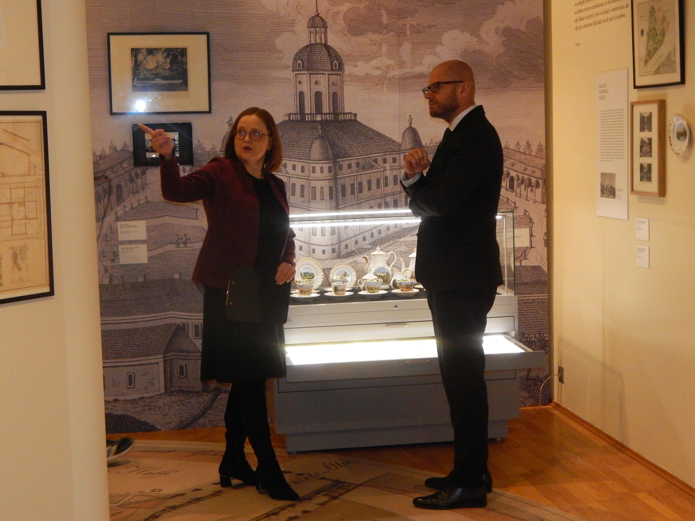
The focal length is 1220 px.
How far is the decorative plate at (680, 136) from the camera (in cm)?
507.2
